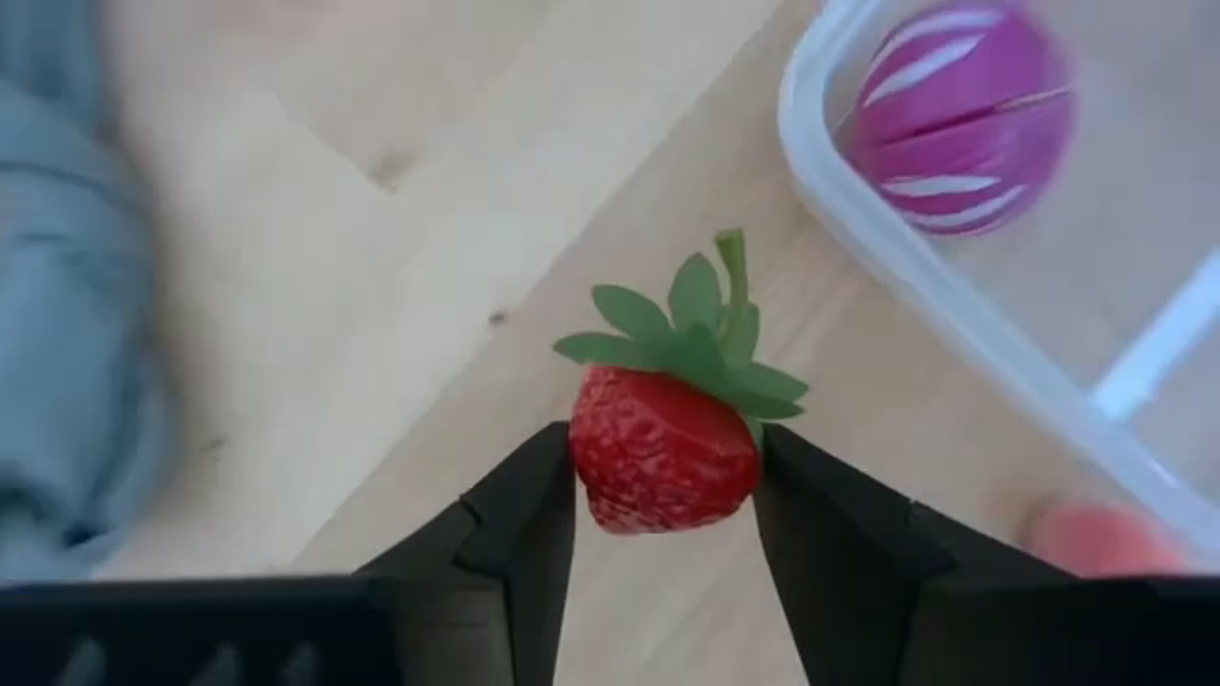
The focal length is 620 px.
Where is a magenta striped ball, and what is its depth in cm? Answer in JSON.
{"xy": [967, 98], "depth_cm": 12.8}
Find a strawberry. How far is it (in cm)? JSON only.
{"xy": [679, 393], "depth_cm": 9.0}
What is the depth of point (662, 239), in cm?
17.4
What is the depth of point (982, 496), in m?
0.178
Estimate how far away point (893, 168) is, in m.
0.135
